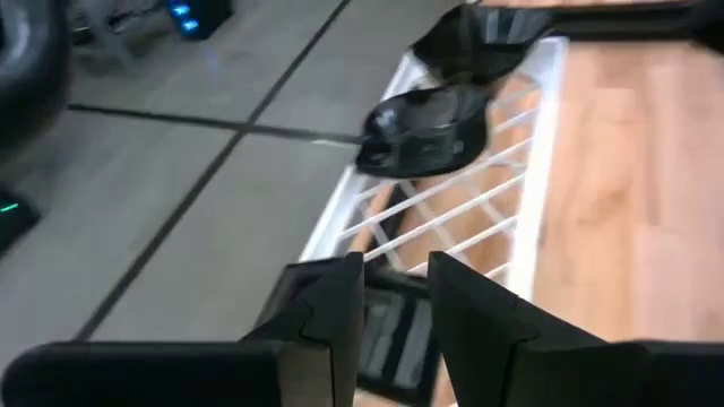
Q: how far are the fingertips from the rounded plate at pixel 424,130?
17.3 centimeters
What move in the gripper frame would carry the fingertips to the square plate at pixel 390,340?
0.3 centimeters to the right, 7.4 centimeters down and 5.8 centimeters forward
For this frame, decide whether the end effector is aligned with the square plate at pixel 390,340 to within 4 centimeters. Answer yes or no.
no
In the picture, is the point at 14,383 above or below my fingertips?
below
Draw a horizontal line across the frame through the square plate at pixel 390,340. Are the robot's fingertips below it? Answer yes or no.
no
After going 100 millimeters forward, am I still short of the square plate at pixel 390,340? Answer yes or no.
no
